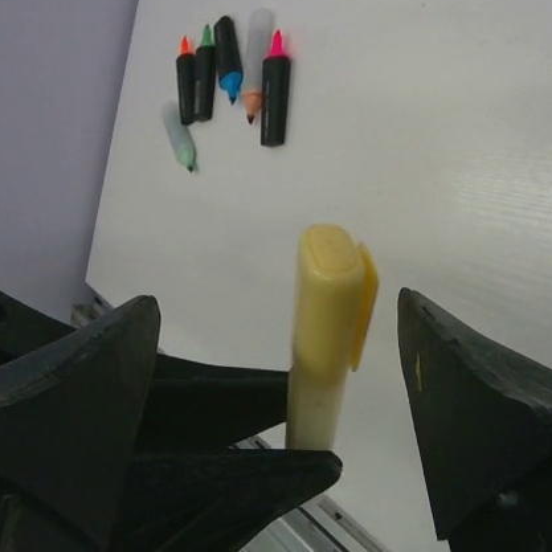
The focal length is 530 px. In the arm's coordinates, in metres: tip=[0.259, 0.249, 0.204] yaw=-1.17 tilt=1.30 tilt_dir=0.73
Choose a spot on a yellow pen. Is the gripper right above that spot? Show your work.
Yellow pen: at (335, 277)
Spot straight below the gripper: (550, 335)
Error right in the picture ≈ 0.031 m (measured in the arm's xy plane; from this camera angle, the point appears left of the landing spot)
Error up in the picture ≈ 0.002 m
Picture right, in the arm's axes = (cos(yaw), sin(yaw)) = (cos(-1.17), sin(-1.17)) = (0.390, -0.921)
Picture up, in the arm's axes = (-sin(yaw), cos(yaw)) = (0.921, 0.390)
Move = error right * picture right + error up * picture up = 0.031 * (0.390, -0.921) + 0.002 * (0.921, 0.390) = (0.014, -0.028) m
New position = tip + move = (0.259, 0.249) + (0.014, -0.028) = (0.273, 0.221) m
Distance to move = sqrt(0.014^2 + (-0.028)^2) = 0.031 m
Lined up (within 0.02 m)? 0.031 >= 0.02, so no
